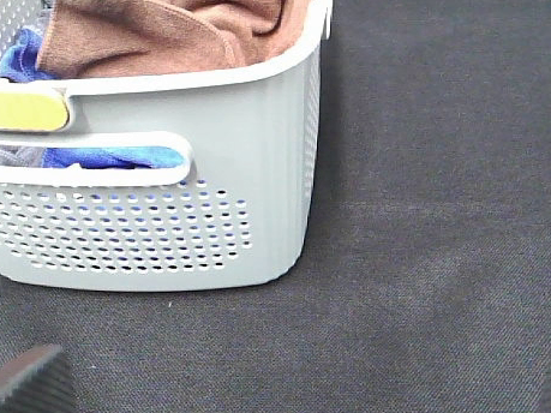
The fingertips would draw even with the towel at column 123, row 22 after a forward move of 0.378 meters.
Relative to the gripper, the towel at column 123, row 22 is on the left.
